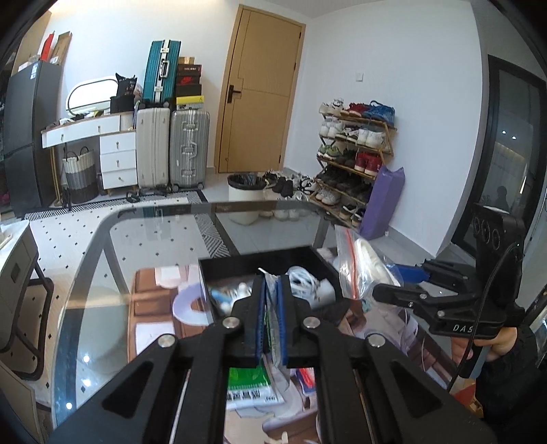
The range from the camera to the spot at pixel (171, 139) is 152 cm.
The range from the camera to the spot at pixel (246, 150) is 241 cm.
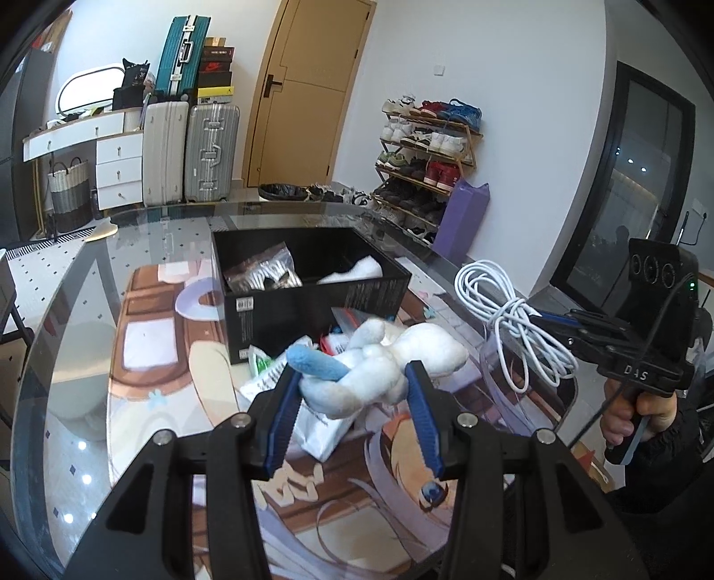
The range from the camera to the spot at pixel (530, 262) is 137 cm.
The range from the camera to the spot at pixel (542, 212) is 123 cm.
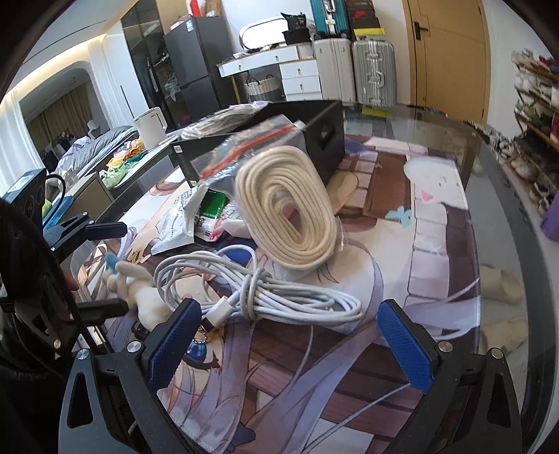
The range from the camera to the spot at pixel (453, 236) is 14 cm.
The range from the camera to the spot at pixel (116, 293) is 13 cm.
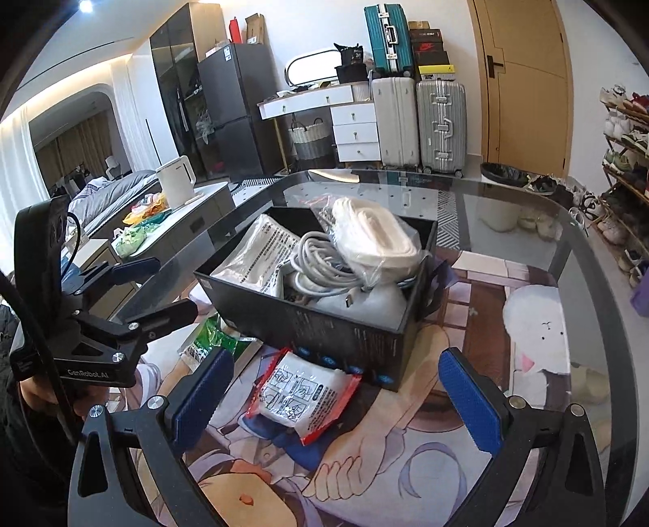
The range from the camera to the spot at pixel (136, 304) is 30 cm.
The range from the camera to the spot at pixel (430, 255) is 17 cm.
